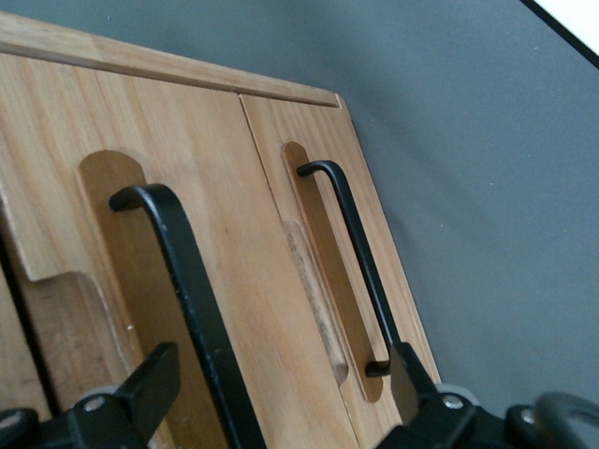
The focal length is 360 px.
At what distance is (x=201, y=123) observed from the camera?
0.208 metres

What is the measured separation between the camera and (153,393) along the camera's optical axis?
119mm

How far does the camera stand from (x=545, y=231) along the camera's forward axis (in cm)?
30.5

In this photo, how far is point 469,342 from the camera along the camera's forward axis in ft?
1.182

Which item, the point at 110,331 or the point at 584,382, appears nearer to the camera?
the point at 110,331

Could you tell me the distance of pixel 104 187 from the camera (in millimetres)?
149

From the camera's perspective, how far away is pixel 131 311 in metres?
0.143

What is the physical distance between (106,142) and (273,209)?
0.354ft

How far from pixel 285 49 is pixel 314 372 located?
1.144 ft

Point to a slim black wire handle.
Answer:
(192, 299)

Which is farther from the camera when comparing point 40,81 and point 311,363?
point 311,363

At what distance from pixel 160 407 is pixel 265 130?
0.186 m

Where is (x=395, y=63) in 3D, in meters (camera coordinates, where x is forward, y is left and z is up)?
(0.347, -0.089, 0.157)

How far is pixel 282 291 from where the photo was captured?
22.4 cm

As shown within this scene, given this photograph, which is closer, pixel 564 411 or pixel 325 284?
pixel 564 411

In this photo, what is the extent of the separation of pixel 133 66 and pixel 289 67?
262 mm

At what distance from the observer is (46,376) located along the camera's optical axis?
12.3cm

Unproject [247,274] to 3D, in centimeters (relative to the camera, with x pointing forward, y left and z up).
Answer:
(20.4, 3.2, -2.8)
